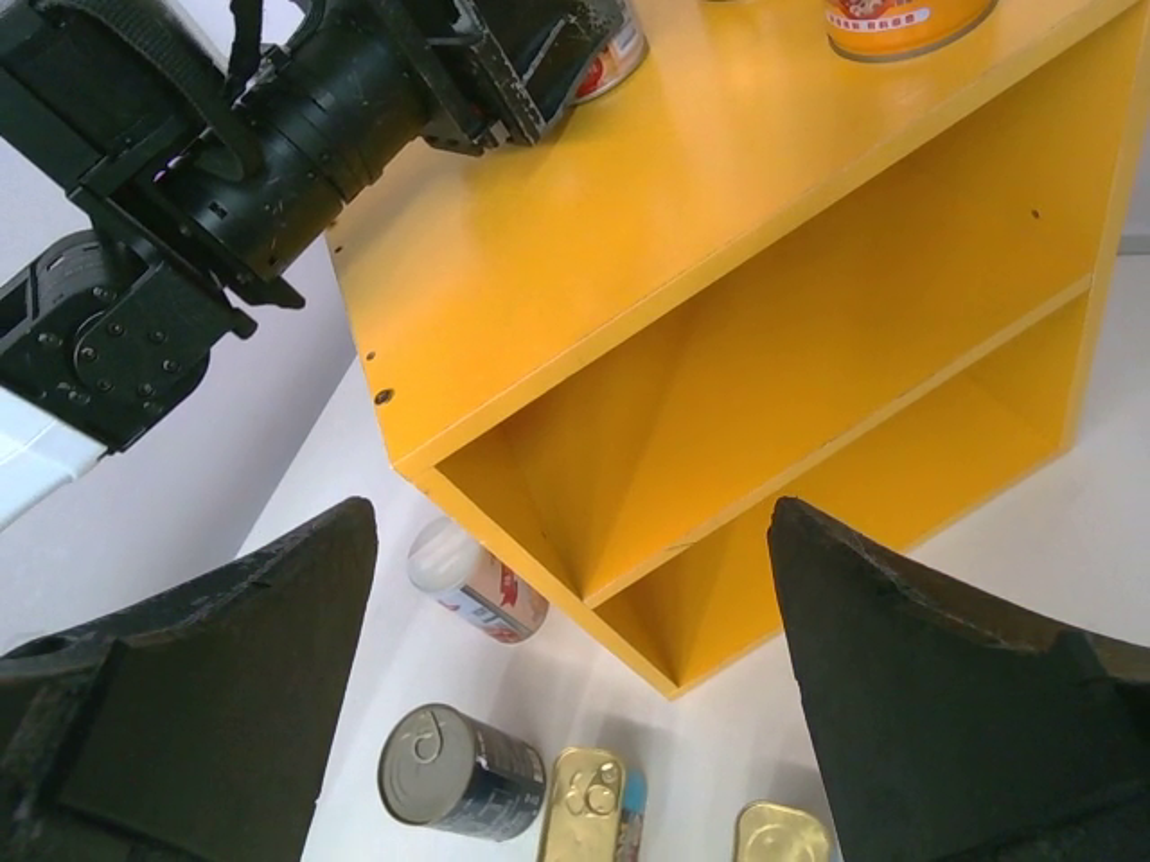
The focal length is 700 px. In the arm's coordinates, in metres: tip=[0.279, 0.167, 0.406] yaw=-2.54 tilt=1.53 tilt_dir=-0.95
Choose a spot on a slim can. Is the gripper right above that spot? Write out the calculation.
Slim can: at (597, 803)
Spot straight below the gripper: (658, 604)
Error right in the picture ≈ -0.143 m
Error up in the picture ≈ -0.003 m
Picture right, in the arm's axes = (cos(yaw), sin(yaw)) = (cos(-2.54), sin(-2.54)) = (-0.824, -0.566)
Picture up, in the arm's axes = (-sin(yaw), cos(yaw)) = (0.566, -0.824)
Move = error right × picture right + error up × picture up = -0.143 × (-0.824, -0.566) + (-0.003) × (0.566, -0.824) = (0.116, 0.083) m
Target = tip + move = (0.279, 0.167) + (0.116, 0.083) = (0.395, 0.250) m
Length of the move = √(0.116² + 0.083²) = 0.143 m
Lined up (within 0.02 m)? 0.143 ≥ 0.02, so no
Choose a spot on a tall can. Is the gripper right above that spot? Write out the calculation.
Tall can: at (453, 570)
Spot straight below the gripper: (658, 604)
Error right in the picture ≈ -0.225 m
Error up in the picture ≈ 0.149 m
Picture right, in the arm's axes = (cos(yaw), sin(yaw)) = (cos(-2.54), sin(-2.54)) = (-0.824, -0.566)
Picture up, in the arm's axes = (-sin(yaw), cos(yaw)) = (0.566, -0.824)
Move = error right × picture right + error up × picture up = -0.225 × (-0.824, -0.566) + 0.149 × (0.566, -0.824) = (0.270, 0.005) m
Target = tip + move = (0.279, 0.167) + (0.270, 0.005) = (0.549, 0.172) m
Length of the move = √(0.270² + 0.005²) = 0.270 m
Lined up (within 0.02 m)? 0.270 ≥ 0.02, so no
